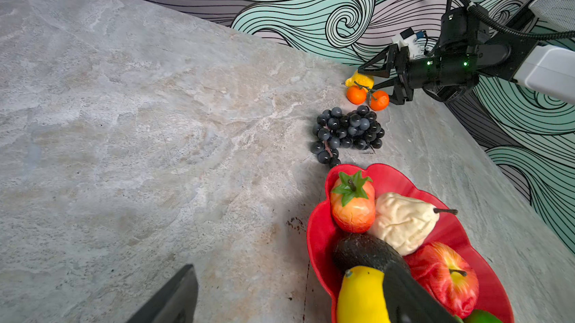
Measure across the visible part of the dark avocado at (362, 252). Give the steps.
Real size ≈ 6.6 cm
Edges: (333, 252), (397, 253)
Size in the image = √((397 - 333)² + (253 - 252)²) = 64 px
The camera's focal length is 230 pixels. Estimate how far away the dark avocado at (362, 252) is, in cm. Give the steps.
Depth = focal length × real size / size in the image = 230 × 6.6 / 64 = 23.7 cm
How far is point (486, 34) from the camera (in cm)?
40.8
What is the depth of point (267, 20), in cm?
54.7
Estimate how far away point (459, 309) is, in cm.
21.9
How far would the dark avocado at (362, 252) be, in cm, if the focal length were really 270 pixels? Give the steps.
Depth = focal length × real size / size in the image = 270 × 6.6 / 64 = 27.8 cm
